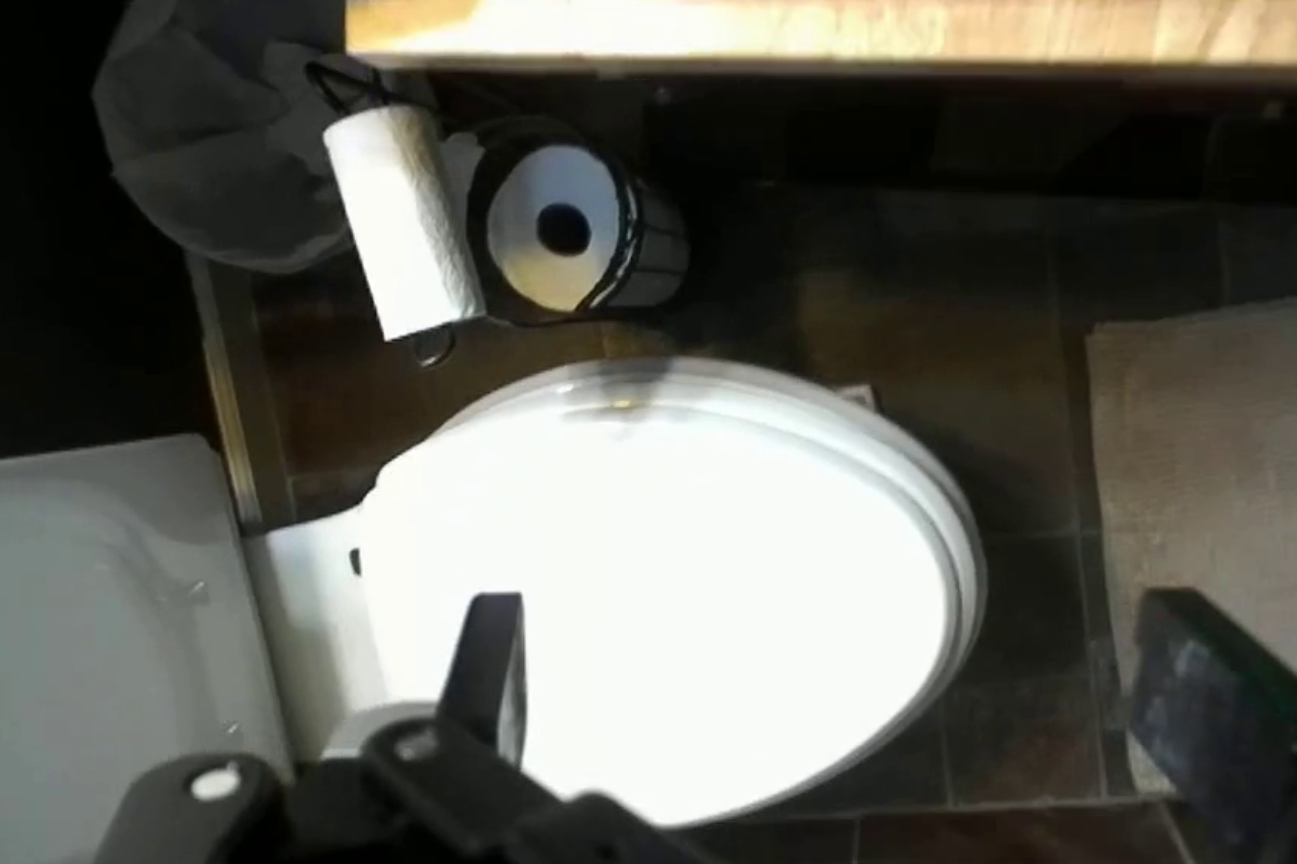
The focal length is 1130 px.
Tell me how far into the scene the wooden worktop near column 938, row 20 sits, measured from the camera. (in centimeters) 43.1 cm
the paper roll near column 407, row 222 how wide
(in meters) 0.057 m
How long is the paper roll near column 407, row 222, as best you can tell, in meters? 0.118 m
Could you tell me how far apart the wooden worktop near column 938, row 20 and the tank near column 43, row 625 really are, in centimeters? 62.0 cm
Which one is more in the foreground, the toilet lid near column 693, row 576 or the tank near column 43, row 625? the tank
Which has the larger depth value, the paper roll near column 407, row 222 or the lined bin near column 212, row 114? the lined bin
